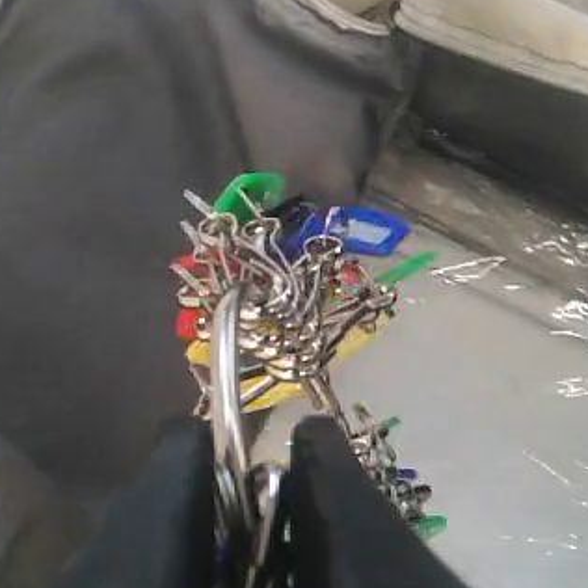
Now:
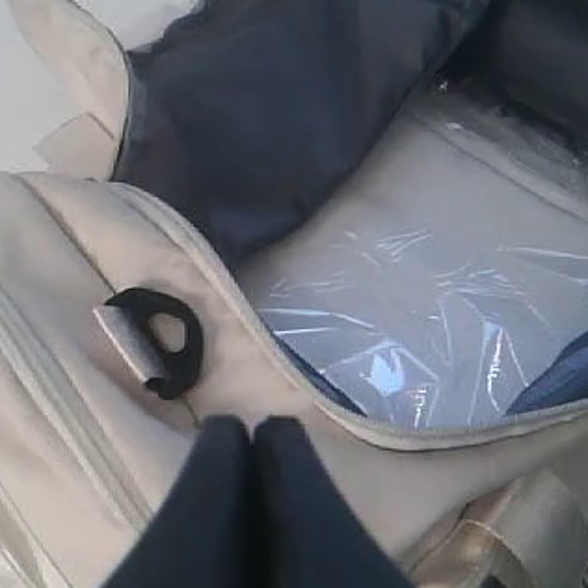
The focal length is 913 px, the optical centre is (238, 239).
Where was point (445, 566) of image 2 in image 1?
out of view
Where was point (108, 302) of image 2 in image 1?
out of view
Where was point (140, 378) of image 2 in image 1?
out of view
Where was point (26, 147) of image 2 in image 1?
out of view
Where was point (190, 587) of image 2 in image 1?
on the gripper
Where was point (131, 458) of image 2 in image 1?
out of view
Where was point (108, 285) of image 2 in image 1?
out of view
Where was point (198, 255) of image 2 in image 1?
out of view
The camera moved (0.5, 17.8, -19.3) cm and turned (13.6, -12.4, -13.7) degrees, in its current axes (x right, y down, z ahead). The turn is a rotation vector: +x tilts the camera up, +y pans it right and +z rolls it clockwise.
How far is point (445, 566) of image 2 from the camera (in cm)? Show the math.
Match in image 1: out of view, so can't triangulate
Depth ≈ 31.5 cm
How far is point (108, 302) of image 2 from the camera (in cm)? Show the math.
Match in image 1: out of view, so can't triangulate
Depth ≈ 35.9 cm
